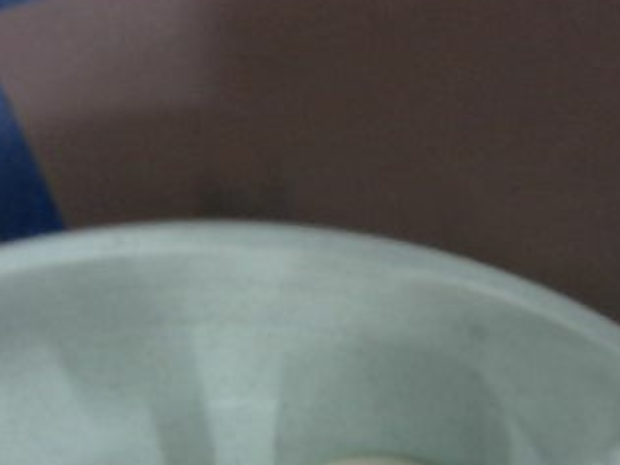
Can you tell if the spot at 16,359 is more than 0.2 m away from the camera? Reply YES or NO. NO
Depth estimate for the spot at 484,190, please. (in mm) The spot at 484,190 sits about 135 mm away.
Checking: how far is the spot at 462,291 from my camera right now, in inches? I'd say 5.2 in.
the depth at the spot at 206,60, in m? It's about 0.123 m away.
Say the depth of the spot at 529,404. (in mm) 149 mm.
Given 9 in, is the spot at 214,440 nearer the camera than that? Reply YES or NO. YES
